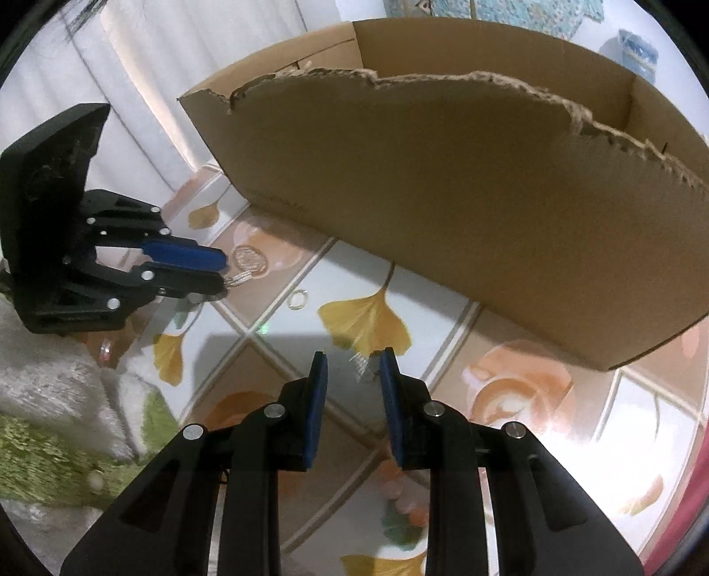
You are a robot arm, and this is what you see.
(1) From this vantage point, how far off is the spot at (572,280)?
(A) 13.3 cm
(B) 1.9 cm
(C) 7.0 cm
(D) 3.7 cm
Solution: C
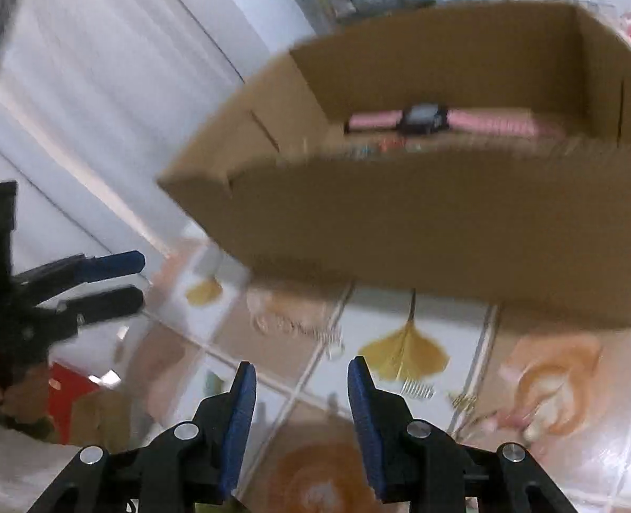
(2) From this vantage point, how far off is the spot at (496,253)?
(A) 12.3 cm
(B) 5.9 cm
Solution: A
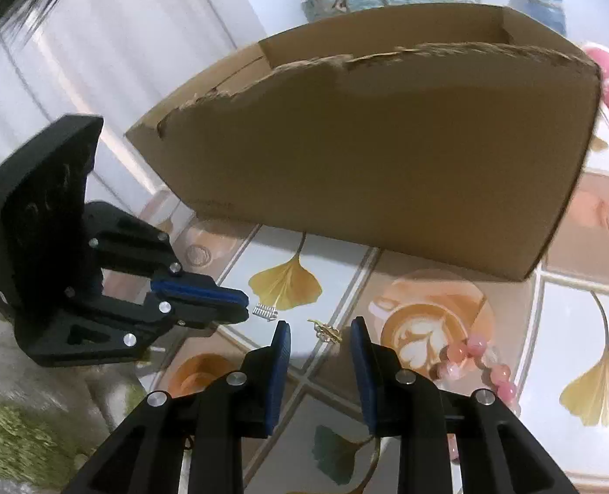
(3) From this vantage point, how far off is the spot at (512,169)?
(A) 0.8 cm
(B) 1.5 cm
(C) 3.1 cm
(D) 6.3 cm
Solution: D
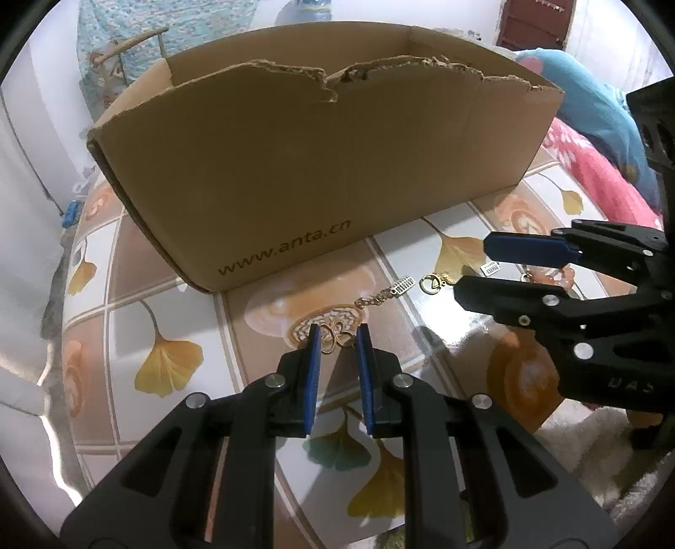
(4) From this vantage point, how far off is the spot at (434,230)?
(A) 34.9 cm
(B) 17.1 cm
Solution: B
